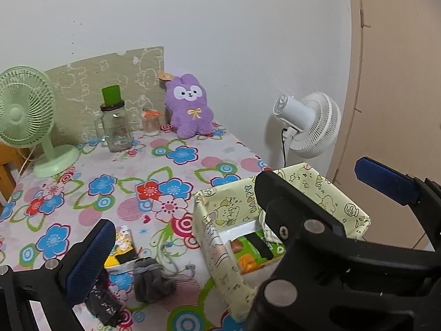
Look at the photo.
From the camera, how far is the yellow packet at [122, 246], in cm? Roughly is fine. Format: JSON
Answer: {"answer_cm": 27}
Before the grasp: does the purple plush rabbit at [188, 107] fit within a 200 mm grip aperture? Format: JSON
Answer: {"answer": true}
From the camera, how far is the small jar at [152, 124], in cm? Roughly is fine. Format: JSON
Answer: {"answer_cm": 63}
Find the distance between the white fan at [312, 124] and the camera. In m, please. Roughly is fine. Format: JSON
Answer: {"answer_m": 0.70}
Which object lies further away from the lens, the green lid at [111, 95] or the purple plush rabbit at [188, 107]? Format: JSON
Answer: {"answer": "purple plush rabbit"}
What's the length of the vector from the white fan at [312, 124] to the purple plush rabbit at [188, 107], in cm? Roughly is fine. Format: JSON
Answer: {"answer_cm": 49}
